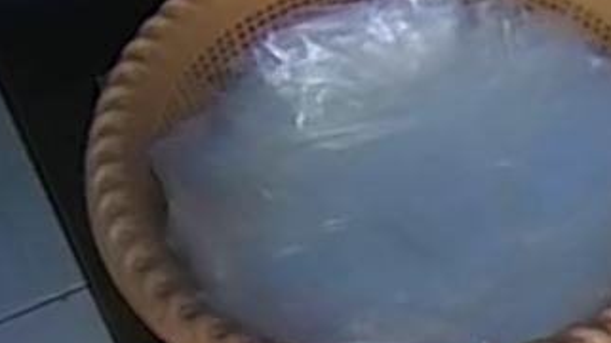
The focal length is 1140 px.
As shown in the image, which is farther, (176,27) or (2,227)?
(2,227)

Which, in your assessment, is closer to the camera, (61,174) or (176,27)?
(176,27)

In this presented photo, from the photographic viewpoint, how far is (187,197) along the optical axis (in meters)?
0.513

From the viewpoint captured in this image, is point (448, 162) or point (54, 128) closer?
point (448, 162)

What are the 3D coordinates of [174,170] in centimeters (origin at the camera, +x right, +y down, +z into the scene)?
(-5.8, 0.0, 51.4)

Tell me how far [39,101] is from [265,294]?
949mm

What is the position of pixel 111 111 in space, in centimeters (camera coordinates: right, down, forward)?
(-8.1, -2.5, 48.3)

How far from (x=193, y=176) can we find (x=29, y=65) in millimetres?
871

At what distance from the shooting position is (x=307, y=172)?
1.764 feet

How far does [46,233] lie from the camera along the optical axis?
1.437 m

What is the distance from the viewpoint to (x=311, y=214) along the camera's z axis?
52.4 cm

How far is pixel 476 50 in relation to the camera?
1.808 ft

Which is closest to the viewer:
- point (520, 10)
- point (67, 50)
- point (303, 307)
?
point (303, 307)

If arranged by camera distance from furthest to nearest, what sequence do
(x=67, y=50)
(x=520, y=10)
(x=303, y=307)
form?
(x=67, y=50) → (x=520, y=10) → (x=303, y=307)

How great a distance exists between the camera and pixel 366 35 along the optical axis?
555 mm

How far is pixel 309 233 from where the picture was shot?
517 millimetres

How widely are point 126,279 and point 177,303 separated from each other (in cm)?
2.3

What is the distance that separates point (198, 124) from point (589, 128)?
0.585 ft

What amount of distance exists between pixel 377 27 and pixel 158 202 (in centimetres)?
14.6

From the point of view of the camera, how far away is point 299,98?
55.0 cm

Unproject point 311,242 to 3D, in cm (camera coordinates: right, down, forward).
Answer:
(0.3, 3.2, 51.3)

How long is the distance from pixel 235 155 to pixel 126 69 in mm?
68

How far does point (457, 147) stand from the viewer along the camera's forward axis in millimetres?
527
